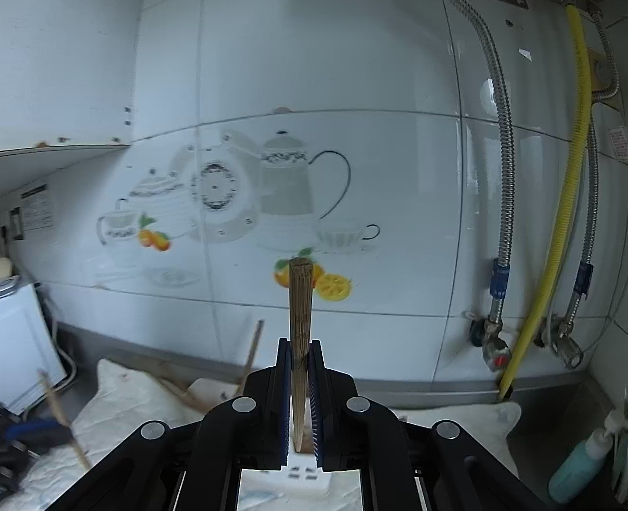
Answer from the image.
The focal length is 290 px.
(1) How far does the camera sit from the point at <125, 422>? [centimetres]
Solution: The camera is 38.9 centimetres from the point at <125, 422>.
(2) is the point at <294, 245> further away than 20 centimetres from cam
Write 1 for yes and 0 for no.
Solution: 1
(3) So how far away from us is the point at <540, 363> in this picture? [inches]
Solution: That's 13.1 inches.
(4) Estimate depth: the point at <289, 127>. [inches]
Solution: Close to 12.8 inches.
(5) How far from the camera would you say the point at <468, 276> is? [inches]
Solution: 13.2 inches.
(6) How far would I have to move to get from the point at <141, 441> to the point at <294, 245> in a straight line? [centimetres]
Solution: My estimate is 31.6 centimetres.
